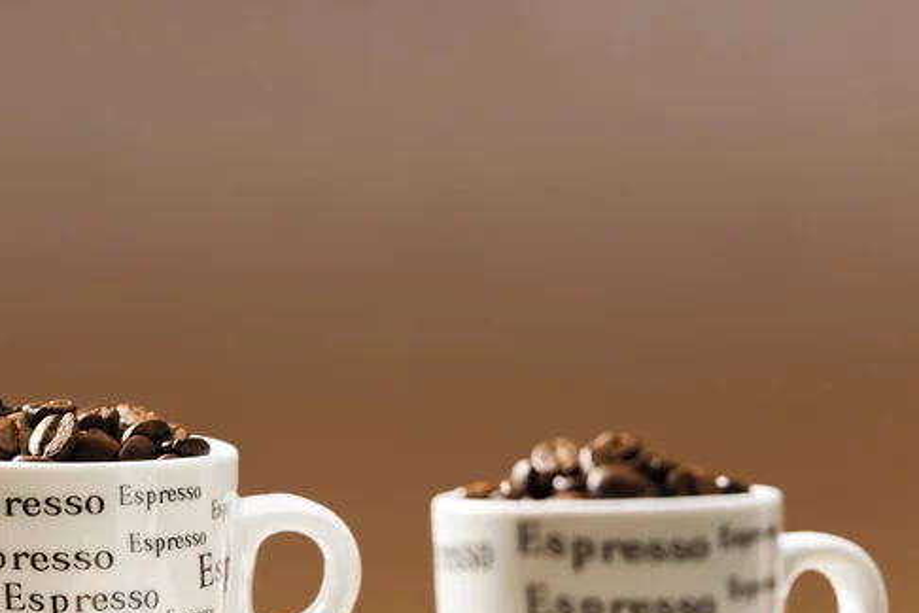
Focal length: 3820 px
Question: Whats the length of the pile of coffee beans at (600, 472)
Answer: about 5.1 cm

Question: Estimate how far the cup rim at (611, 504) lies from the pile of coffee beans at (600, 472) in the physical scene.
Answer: about 1.0 cm

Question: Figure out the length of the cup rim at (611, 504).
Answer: about 6.1 cm

